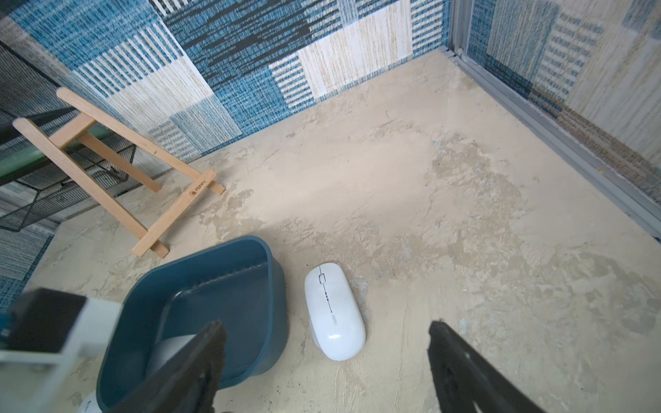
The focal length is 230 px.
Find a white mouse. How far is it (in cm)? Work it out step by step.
Position in the image: (336, 320)
Edge pixels: (310, 320), (356, 304)
Span in pixels = √((356 − 310)² + (320 − 304)²) = 49 px
Actual span ≈ 5.8 cm
Depth = focal length × actual span ÷ span in pixels = 230 × 5.8 ÷ 49 = 27.2 cm
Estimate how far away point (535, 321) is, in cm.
23.6
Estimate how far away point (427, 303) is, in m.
0.276
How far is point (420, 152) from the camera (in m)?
0.392
